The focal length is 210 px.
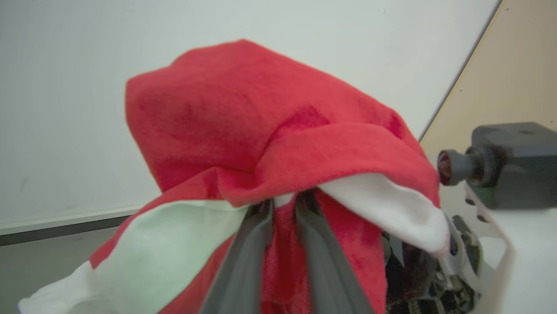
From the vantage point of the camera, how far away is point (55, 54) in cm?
40.8

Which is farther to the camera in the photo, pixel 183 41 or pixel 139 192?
pixel 139 192

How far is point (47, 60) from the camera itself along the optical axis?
0.405m

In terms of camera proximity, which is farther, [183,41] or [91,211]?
[91,211]

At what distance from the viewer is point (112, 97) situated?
49.7 cm

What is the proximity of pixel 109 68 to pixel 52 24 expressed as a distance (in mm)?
117

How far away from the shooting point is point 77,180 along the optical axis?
548 millimetres

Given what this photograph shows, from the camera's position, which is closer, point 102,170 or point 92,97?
point 92,97

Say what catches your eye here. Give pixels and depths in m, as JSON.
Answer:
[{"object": "pale wall", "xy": [65, 87], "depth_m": 0.443}]

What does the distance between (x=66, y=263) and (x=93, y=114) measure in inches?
16.68

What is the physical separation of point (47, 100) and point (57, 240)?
0.422 metres

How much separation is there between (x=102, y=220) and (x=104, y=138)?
0.270m

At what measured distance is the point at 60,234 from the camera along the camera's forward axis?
23.04 inches

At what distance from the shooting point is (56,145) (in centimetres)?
48.5

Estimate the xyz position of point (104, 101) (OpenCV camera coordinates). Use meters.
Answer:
(-0.419, -0.153, 0.493)

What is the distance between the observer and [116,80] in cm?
48.4

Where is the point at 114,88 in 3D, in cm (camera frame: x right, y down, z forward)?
(-39.1, -18.4, 49.0)

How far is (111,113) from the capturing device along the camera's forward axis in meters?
0.513
